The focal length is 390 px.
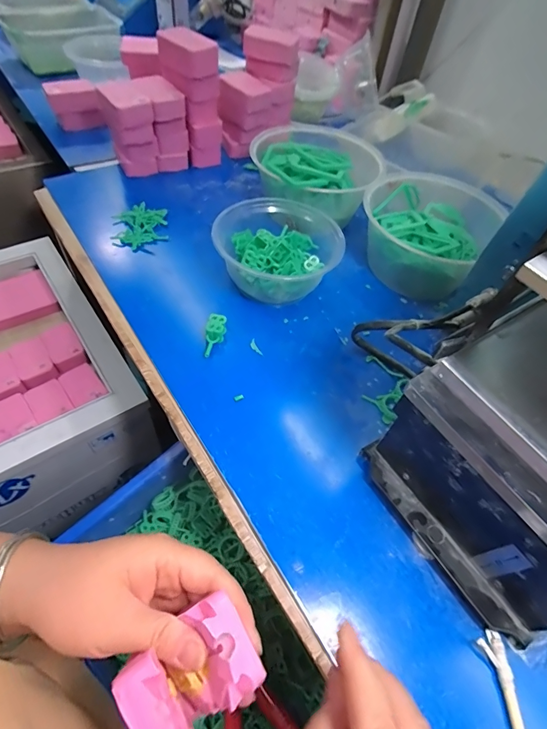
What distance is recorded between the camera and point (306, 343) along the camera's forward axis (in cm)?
39.7

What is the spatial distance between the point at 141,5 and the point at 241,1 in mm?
286

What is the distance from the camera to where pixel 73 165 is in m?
0.573

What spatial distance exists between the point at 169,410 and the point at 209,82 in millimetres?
437

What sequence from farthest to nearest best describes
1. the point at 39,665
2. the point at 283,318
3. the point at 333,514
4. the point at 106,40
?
the point at 106,40 → the point at 283,318 → the point at 333,514 → the point at 39,665

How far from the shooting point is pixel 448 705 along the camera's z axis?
0.233 m

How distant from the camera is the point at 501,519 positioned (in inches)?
8.75

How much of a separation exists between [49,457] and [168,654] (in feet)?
1.185

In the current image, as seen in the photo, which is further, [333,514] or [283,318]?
[283,318]

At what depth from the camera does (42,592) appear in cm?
20.1

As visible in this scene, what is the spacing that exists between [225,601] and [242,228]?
0.360 m

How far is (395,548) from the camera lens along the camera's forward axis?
0.932ft

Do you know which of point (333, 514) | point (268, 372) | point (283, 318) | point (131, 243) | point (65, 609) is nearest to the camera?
point (65, 609)

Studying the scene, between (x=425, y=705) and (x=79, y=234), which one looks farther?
(x=79, y=234)

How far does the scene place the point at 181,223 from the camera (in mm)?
490

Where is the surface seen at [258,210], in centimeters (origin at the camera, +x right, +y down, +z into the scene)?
(-1.7, -17.3, 43.4)

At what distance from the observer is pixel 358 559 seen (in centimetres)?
27.8

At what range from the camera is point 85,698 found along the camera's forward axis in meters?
0.243

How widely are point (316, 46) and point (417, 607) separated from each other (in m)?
0.913

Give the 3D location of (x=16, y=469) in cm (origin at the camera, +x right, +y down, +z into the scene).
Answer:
(-29.9, 12.2, 45.0)

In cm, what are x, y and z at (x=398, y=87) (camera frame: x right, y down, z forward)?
(22.5, -49.9, 69.4)

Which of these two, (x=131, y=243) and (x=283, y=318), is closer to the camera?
(x=283, y=318)

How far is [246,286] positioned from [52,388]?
32.2 cm
